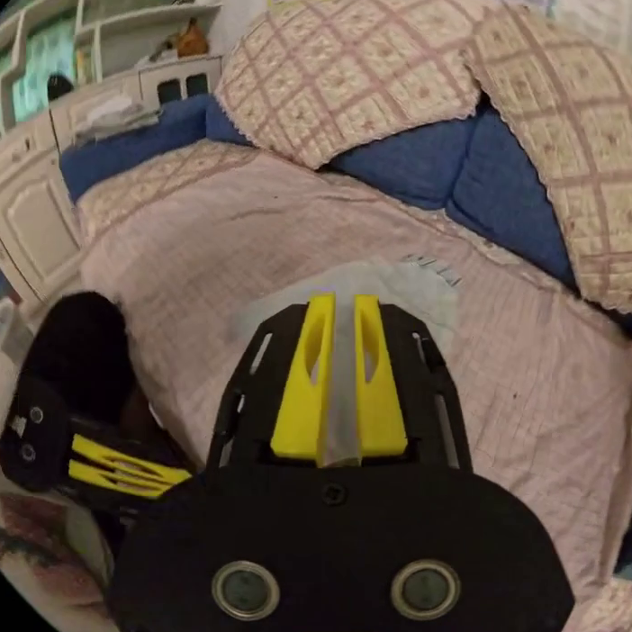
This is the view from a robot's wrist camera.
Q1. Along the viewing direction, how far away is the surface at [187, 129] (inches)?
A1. 33.4

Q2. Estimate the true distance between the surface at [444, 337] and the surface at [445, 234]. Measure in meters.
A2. 0.279

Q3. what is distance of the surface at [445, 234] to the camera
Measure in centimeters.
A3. 47.9

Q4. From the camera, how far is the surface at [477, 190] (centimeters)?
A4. 43.8

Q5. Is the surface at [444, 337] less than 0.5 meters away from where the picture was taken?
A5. yes

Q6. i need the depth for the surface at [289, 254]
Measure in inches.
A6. 17.2

